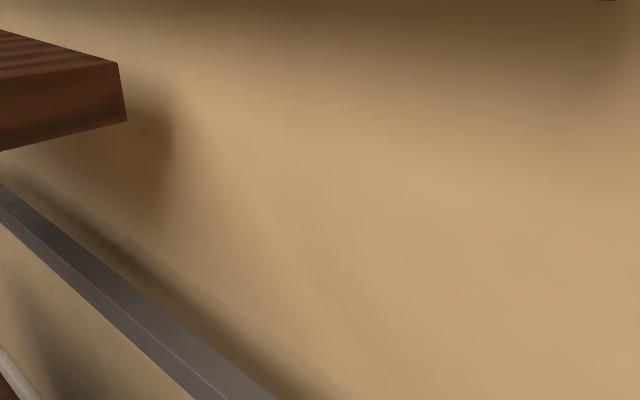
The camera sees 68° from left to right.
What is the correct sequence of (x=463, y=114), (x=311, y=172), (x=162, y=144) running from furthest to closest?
1. (x=162, y=144)
2. (x=311, y=172)
3. (x=463, y=114)

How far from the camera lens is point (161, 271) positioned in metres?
0.590

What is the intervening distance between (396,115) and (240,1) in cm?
14.8

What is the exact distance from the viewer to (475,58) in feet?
0.805

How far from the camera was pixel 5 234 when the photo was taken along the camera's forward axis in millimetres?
1083

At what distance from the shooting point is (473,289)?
29.4 cm

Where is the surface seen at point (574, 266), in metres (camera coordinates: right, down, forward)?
(0.132, 0.034, 0.248)

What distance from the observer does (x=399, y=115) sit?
0.942ft

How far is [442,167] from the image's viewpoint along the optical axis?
280mm

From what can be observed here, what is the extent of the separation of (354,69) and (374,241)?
0.387 feet

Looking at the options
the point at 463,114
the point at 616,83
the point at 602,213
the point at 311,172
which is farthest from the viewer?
the point at 311,172

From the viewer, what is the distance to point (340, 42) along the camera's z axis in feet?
0.976

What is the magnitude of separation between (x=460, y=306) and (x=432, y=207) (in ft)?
0.222

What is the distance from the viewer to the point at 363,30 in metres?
0.284

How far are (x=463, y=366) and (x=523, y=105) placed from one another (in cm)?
17.9

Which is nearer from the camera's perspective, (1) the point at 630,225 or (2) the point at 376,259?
(1) the point at 630,225

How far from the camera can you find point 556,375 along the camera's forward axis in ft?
0.907

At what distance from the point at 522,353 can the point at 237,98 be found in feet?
0.892

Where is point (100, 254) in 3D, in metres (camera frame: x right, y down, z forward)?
(-0.328, 0.081, 0.714)

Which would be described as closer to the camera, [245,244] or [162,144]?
[245,244]

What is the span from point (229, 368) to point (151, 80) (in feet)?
0.912

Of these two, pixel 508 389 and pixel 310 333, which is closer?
pixel 508 389

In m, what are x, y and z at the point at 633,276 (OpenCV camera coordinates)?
(0.151, 0.037, 0.231)
